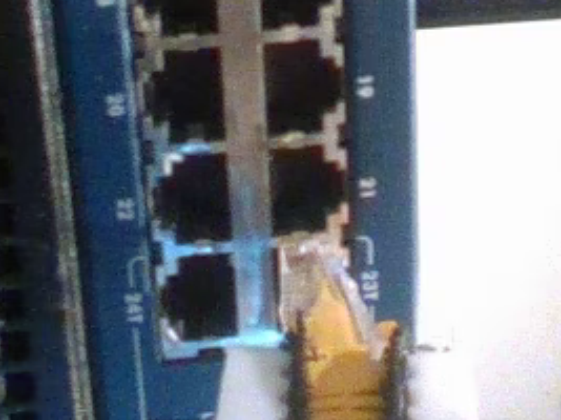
Q1. What's the distance from my viewpoint to pixel <133, 301>? (in cm)
A1. around 16.9 cm

Q2. In the actual world, pixel <133, 301> is how far from pixel <34, 192>? (in cm)
A2. around 2.4 cm

Q3. Looking at this photo, what's the depth of pixel <34, 192>? (in cm)
A3. around 15.1 cm

Q4. Which is closer to where the photo was taken from, pixel <99, 139> or pixel <559, 59>?
A4. pixel <99, 139>

Q5. How far from the camera would you say pixel <324, 194> is? (in cm)
A5. around 16.6 cm

Q6. So which is further, pixel <555, 391> or pixel <49, 185>?
A6. pixel <555, 391>

Q7. Estimate, in the real 3D scene, the distance from pixel <49, 185> to pixel <555, 391>. (in cm)
A7. around 275.7 cm

